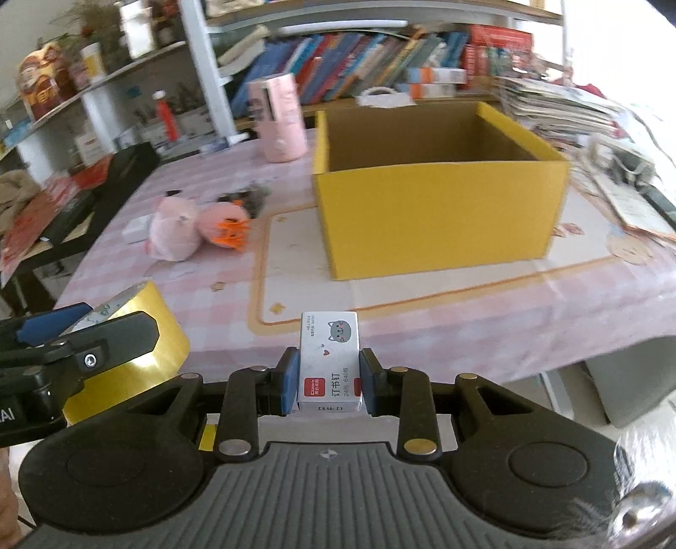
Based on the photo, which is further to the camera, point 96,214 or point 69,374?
point 96,214

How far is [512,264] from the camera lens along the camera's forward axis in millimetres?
296

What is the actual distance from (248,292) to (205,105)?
0.735 metres

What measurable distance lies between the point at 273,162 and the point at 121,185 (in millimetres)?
367

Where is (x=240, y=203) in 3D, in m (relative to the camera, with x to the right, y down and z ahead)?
(-0.110, -0.097, 0.381)

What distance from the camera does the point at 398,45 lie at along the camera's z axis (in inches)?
24.25

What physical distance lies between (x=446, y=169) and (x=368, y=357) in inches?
7.08

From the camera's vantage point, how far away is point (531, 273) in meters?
0.282

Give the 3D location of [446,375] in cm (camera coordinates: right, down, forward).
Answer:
(12.6, 10.0, 30.7)

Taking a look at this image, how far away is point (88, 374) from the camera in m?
0.080

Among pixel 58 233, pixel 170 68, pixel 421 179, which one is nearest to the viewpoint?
pixel 421 179

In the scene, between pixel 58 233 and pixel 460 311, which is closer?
pixel 460 311

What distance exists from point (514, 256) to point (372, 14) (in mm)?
752

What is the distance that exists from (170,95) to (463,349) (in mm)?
1086

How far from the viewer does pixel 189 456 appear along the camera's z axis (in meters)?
0.050

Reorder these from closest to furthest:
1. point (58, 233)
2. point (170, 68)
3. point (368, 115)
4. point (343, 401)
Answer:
point (343, 401), point (368, 115), point (58, 233), point (170, 68)

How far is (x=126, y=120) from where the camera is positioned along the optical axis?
80.3 centimetres

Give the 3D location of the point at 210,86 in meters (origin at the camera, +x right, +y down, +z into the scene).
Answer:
(-0.272, -0.452, 0.598)

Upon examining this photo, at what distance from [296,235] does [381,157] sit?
185mm

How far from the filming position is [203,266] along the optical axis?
14.55 inches

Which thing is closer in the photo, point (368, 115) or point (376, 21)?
point (368, 115)

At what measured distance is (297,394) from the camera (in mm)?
120

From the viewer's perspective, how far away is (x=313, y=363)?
132mm
